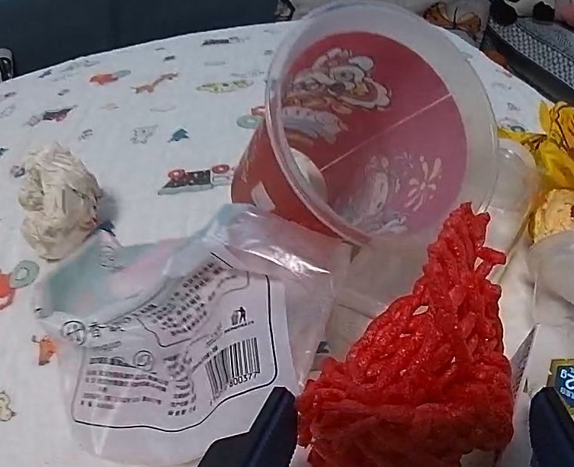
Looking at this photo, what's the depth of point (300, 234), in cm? 16.5 centimeters
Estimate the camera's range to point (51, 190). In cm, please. 22.9 centimeters
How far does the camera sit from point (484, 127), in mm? 165 millimeters
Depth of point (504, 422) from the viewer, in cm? 10.6 centimeters
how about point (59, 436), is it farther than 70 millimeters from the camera yes
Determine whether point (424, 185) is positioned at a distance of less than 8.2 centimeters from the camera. no
